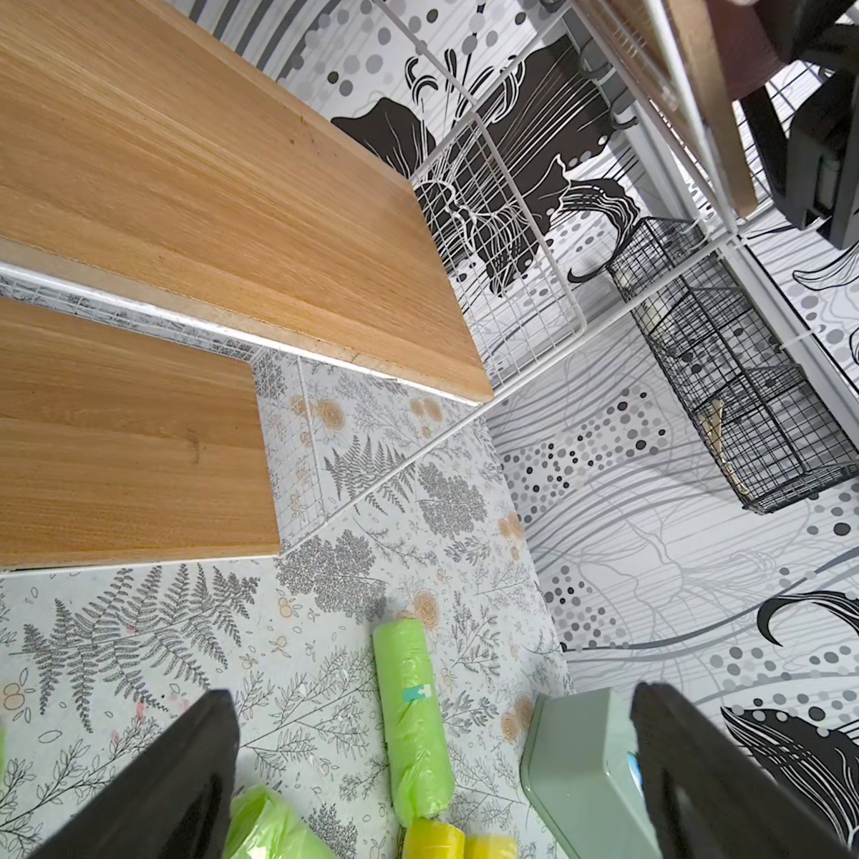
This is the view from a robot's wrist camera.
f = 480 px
The distance separating the green roll seen at (415, 731) from the fingertips is 14.4 inches.
